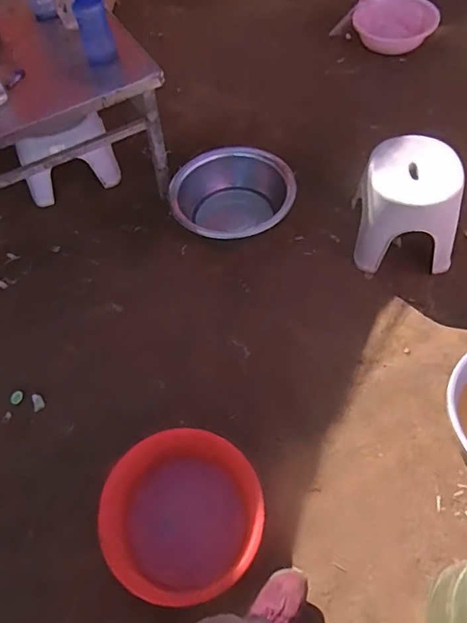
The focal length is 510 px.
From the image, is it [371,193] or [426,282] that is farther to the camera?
[426,282]

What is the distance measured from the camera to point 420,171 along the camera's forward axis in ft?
5.110

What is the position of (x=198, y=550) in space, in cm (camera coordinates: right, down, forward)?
(-8.2, 54.7, 118.8)

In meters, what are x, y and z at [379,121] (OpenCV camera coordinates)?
(0.627, -0.819, 2.209)

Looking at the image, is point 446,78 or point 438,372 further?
point 446,78

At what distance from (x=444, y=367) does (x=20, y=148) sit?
59.69 inches

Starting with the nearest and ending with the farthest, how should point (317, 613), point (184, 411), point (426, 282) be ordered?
point (317, 613) → point (184, 411) → point (426, 282)

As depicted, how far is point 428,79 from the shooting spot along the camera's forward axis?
2340 mm

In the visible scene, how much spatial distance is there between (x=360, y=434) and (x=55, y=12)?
5.416ft

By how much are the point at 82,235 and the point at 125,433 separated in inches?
32.21

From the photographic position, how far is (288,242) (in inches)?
70.56

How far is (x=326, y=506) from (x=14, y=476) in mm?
852

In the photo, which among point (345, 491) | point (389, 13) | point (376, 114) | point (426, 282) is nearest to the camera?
point (345, 491)

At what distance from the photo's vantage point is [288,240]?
5.890ft

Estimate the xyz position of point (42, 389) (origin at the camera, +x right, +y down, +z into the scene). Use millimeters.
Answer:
(-575, 234, 1529)

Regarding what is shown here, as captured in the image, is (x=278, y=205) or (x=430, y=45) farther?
(x=430, y=45)

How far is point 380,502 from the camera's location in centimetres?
131.1

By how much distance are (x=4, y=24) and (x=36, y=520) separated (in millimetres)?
1627

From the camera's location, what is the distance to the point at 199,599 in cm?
114.8

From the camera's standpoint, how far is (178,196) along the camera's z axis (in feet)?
5.866

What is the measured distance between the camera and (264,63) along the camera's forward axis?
2.431 meters

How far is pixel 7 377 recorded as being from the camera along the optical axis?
1561 mm

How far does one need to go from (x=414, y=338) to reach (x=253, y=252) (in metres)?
0.590
